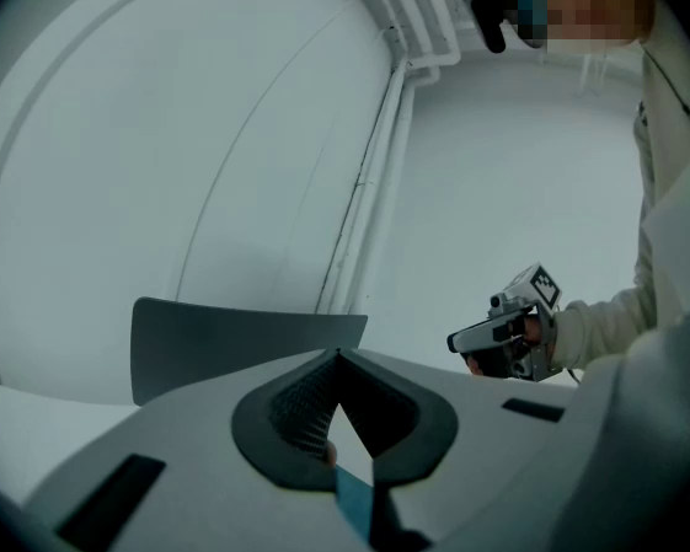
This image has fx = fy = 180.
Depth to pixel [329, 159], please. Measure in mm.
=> 620 mm
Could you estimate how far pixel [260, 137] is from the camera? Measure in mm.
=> 393 mm
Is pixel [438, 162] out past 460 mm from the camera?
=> yes
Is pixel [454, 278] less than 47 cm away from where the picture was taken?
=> no
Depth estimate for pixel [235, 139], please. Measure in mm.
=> 344 mm
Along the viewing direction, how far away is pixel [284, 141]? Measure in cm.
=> 45.6 cm
